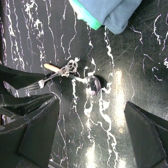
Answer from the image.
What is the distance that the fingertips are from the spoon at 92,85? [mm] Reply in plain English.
I estimate 106 millimetres.
